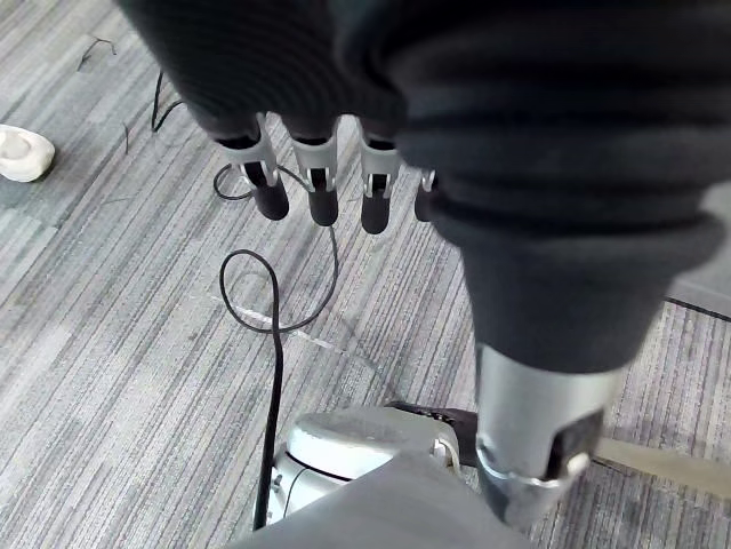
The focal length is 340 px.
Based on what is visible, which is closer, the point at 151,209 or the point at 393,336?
the point at 393,336

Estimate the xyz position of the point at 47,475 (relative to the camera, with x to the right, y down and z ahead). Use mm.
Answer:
(-494, 285, 513)

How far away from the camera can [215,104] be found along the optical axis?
0.237 feet

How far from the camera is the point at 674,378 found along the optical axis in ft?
1.68

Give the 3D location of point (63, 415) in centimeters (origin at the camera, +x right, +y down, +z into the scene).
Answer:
(-48.8, 20.3, 53.9)

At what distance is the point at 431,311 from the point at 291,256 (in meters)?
0.26

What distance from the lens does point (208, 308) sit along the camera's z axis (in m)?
0.58

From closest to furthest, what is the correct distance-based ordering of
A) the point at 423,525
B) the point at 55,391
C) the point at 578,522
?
the point at 423,525 → the point at 578,522 → the point at 55,391

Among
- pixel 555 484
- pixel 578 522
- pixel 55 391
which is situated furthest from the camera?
pixel 55 391

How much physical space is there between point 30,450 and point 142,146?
22.21 inches

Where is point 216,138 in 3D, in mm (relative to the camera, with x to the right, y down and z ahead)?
(-47, -43, 102)

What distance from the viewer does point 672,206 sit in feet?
0.13

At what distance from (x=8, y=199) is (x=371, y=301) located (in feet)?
2.49

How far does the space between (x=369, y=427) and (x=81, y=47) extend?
1084 millimetres

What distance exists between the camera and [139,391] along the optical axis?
1.785 ft

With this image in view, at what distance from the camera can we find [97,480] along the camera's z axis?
50.8 centimetres

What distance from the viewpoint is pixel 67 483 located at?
20.02 inches

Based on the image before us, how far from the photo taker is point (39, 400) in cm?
54.8

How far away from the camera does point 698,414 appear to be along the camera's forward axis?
495 mm

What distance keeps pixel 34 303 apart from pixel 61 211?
0.18m

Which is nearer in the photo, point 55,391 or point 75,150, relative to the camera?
point 55,391

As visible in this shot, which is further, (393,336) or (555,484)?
(393,336)

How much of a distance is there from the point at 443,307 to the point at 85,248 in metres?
0.66
